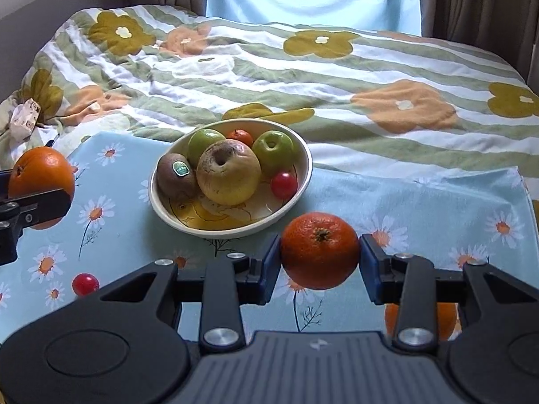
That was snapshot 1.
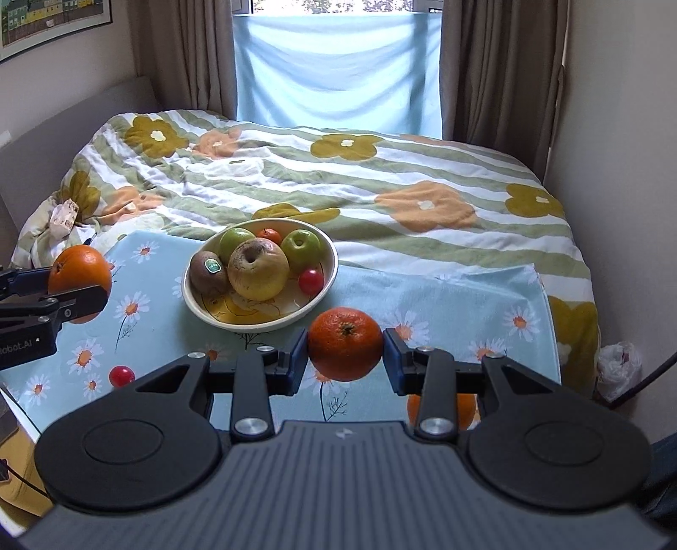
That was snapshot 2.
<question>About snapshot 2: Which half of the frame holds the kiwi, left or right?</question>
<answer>Left.</answer>
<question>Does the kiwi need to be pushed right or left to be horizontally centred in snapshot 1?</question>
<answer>Right.</answer>
